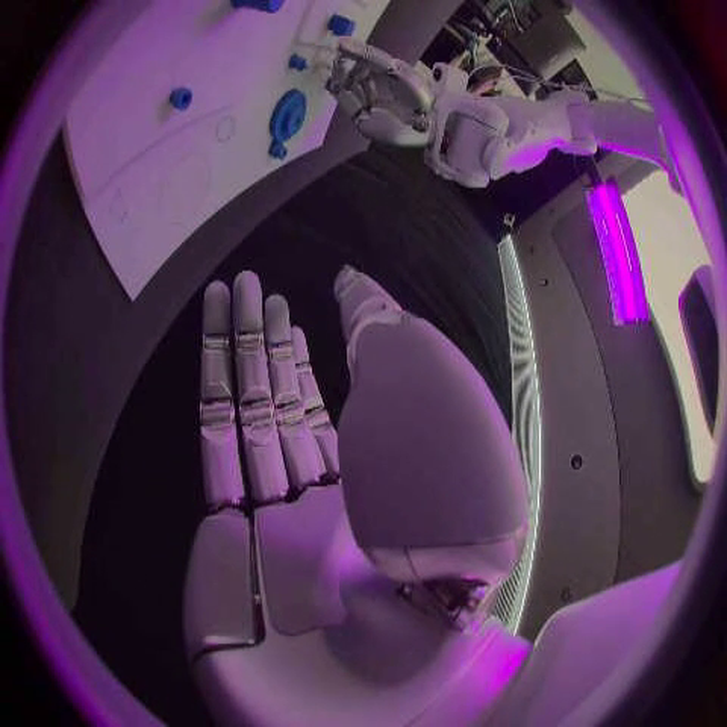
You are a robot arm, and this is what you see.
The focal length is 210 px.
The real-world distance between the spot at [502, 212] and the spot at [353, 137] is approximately 10.7 ft.
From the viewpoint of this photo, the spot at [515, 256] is 7.0 ft away.
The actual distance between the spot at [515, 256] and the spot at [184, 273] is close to 10.6 ft.
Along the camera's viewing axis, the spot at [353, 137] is 1.4 ft out.
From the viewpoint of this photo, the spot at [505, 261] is 7.3 ft away.
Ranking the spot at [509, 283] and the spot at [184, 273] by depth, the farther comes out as the spot at [509, 283].
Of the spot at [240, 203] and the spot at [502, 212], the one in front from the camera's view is the spot at [240, 203].
